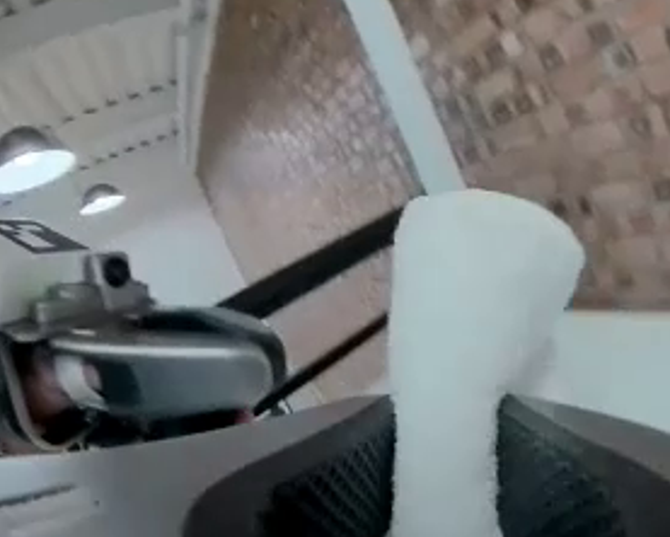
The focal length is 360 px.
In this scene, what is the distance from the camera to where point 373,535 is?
104mm

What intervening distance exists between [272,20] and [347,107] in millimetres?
703

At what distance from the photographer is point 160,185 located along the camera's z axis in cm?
513.3

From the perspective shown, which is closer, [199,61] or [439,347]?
[439,347]

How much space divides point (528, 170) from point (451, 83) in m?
0.306

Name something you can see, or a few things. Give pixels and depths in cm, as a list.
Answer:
- cloth (460, 407): 9.8 cm

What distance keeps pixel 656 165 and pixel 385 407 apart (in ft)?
2.262

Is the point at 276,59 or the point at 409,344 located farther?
the point at 276,59

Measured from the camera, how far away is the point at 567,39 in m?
0.499

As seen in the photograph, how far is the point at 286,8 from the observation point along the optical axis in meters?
1.395

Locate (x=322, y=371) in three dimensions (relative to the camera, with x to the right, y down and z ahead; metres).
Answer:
(-0.034, 0.247, 0.899)

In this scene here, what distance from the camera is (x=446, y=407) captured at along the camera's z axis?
0.100 meters

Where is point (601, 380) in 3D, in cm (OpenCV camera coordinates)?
(29.8, 14.5, 34.4)

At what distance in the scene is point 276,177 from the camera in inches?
95.27

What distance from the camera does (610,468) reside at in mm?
56

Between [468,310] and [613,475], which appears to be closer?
[613,475]

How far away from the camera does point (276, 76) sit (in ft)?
5.799

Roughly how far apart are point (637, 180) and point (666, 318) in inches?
12.56
